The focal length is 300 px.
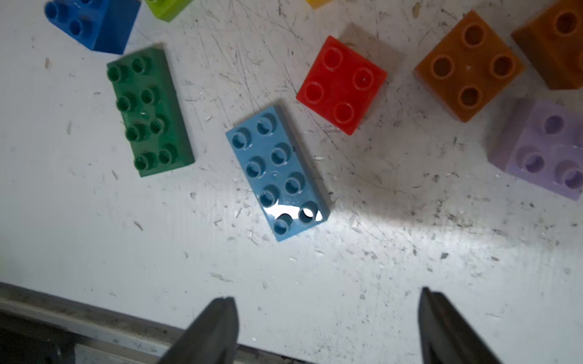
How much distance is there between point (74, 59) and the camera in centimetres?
19.4

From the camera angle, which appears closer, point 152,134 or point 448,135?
point 448,135

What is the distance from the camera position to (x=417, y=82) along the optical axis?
5.52 inches

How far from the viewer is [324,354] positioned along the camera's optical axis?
0.188 metres

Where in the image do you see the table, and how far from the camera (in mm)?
[442,277], 159 mm

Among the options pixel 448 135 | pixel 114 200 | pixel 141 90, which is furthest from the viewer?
pixel 114 200

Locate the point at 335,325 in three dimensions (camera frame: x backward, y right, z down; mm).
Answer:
(-183, 27, 78)

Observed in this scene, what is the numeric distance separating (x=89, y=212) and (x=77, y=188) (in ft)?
0.055

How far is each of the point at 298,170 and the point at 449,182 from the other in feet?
0.259

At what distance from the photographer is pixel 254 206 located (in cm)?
18.1

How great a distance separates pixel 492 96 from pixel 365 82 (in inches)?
2.13

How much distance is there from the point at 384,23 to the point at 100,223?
0.211m

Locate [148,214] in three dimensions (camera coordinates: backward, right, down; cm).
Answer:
(-20.2, -8.9, 1.8)

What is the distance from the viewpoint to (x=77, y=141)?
205mm

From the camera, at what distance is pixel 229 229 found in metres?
0.189

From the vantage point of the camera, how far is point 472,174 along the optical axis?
0.142 meters

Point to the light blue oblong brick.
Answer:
(275, 172)

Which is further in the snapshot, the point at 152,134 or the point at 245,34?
the point at 152,134

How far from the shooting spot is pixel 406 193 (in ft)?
0.507
